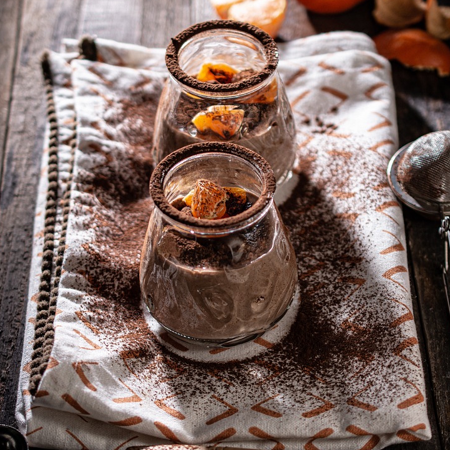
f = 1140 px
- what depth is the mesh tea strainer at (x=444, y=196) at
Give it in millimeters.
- 603mm
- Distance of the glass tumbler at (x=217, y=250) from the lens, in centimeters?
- 50.0cm
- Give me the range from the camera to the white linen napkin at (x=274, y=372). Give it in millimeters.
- 540mm
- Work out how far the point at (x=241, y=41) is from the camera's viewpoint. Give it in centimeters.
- 58.7cm
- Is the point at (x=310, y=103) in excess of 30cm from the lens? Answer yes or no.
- Yes
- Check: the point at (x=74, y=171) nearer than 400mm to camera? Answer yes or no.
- No
